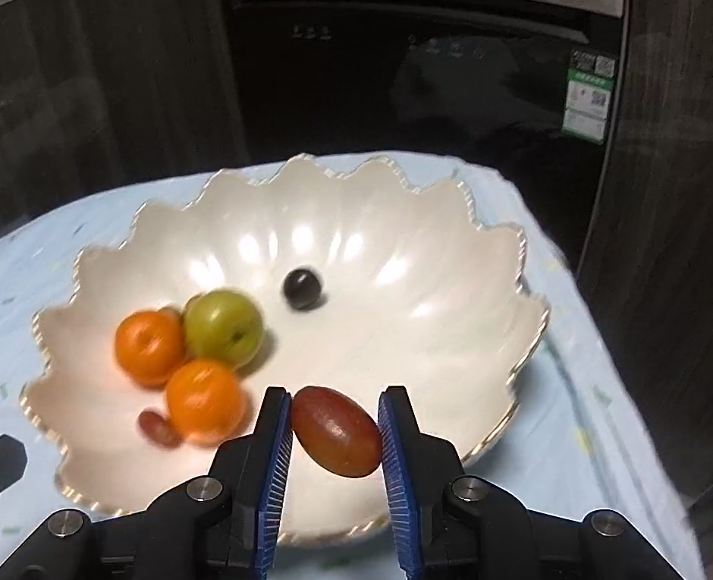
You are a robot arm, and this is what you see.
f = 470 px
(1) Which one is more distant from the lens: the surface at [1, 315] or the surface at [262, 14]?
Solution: The more distant is the surface at [262, 14].
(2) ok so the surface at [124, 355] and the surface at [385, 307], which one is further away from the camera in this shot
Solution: the surface at [385, 307]
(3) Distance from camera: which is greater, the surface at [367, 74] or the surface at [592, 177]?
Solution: The more distant is the surface at [367, 74].
